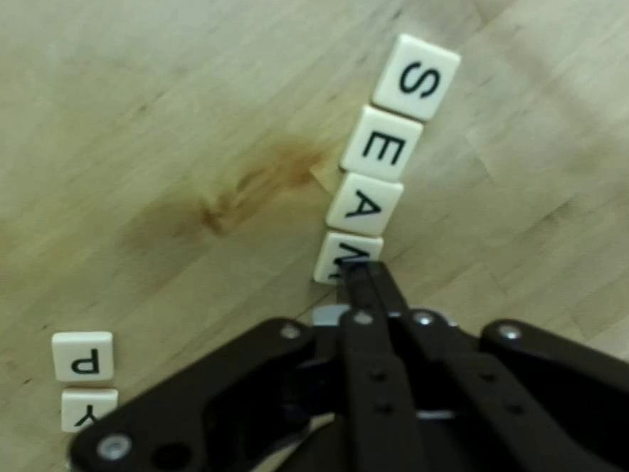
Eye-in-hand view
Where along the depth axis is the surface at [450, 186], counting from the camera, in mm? It's about 169 mm away.
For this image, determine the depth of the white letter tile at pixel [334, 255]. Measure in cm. About 16.9 cm from the camera.
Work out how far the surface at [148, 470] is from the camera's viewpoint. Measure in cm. I'd say 8.2 cm.
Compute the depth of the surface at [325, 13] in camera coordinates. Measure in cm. The surface at [325, 13] sits about 13.3 cm away.
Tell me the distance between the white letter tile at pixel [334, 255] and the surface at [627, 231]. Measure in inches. Around 4.2 in, point to point.
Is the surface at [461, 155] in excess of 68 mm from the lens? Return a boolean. True
